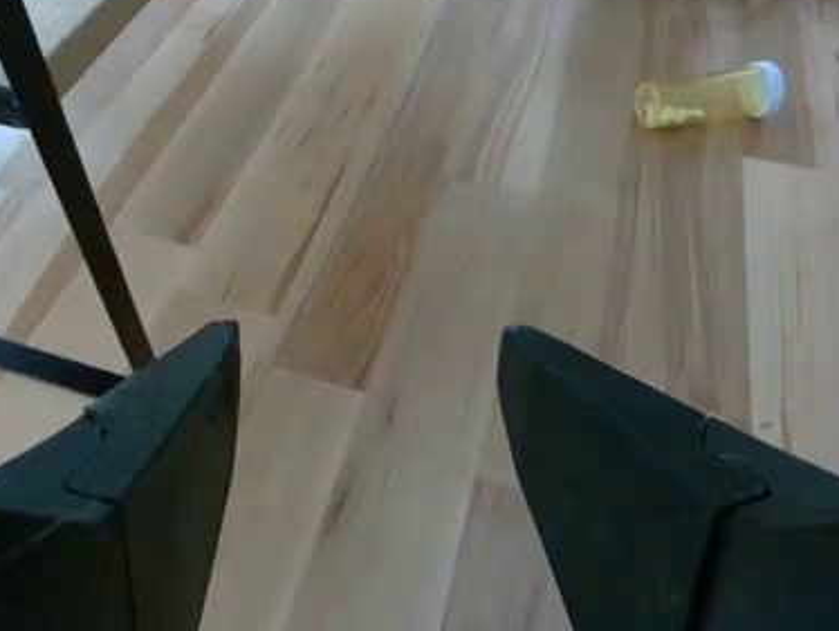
Should the robot move its gripper left or right to line up with the white cap seen at (768, 68)?
Right.
Should the gripper move right or left so that it ends up closer to the yellow bottle?
Right.
Would going 30 cm forward take the gripper's fingertips beyond the yellow bottle? Write 1 for yes and 0 for no.
1
